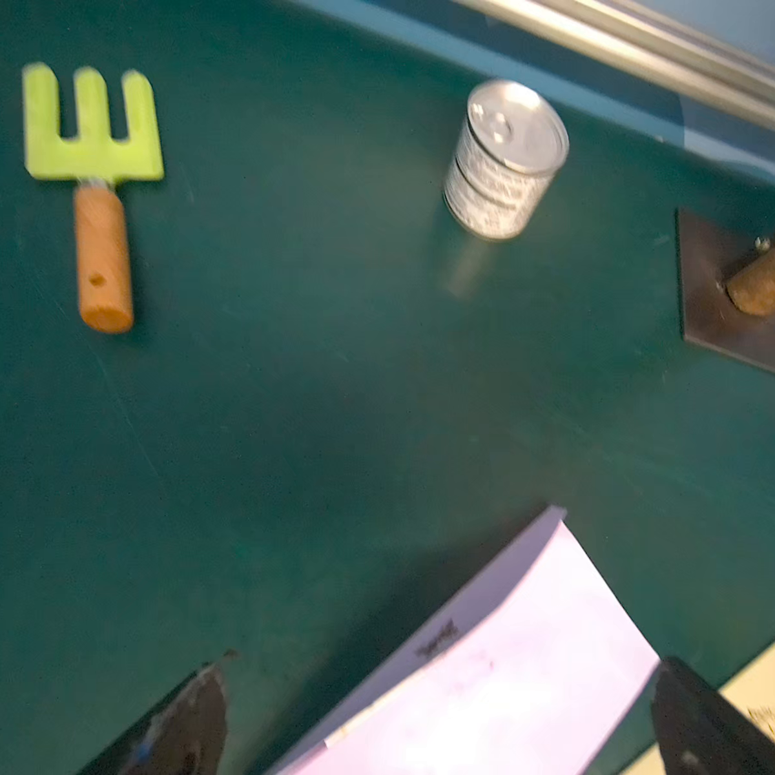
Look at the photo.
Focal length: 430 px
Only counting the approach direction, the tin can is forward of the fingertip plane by 25 centimetres.
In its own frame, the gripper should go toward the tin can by 4 centimetres to the right and 10 centimetres up.
